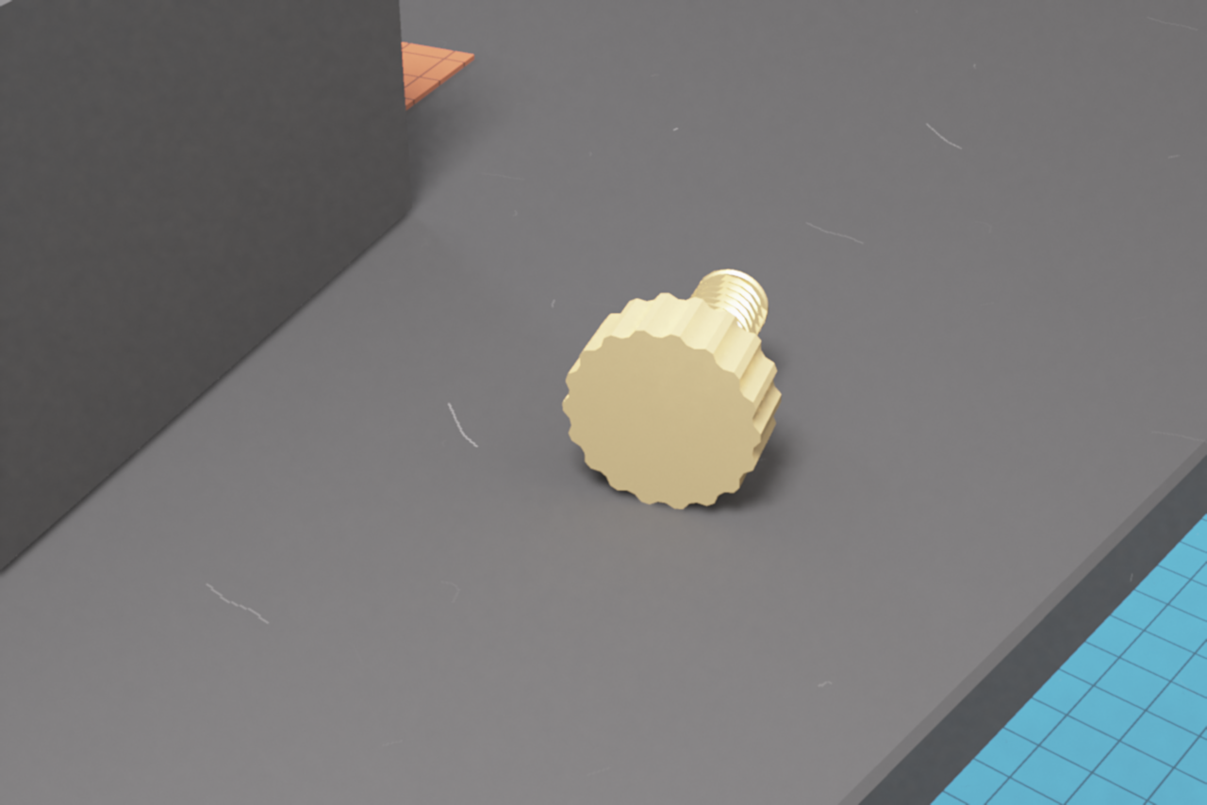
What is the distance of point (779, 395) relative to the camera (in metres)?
0.414

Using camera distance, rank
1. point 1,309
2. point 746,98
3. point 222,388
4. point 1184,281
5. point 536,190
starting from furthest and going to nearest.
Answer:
point 746,98, point 536,190, point 1184,281, point 222,388, point 1,309

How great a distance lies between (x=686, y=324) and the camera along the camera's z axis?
399 mm

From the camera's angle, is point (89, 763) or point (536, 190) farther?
point (536, 190)

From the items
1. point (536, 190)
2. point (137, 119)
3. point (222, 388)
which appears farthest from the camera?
point (536, 190)

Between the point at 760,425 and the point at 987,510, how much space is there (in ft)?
0.203

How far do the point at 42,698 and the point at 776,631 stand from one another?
6.07 inches

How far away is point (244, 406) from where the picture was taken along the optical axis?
0.458m

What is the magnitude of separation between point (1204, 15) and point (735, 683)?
444 millimetres

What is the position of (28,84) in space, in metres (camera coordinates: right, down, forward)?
(-0.120, -0.067, 0.372)

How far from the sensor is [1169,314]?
0.500m

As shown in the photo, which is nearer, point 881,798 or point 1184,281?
point 881,798

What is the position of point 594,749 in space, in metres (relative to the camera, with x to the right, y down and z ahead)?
(-0.002, 0.069, 0.353)

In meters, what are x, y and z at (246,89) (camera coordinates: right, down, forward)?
(-0.090, -0.079, 0.450)

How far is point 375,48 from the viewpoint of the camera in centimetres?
50.8

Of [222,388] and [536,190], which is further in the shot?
[536,190]

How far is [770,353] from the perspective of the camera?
48.1 centimetres

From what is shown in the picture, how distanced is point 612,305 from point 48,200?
0.560 ft

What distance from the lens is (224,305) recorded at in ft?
1.515

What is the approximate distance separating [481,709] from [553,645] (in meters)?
0.025

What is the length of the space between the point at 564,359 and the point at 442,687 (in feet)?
0.436

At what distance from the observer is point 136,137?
0.411m

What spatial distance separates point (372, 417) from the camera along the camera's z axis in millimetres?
454
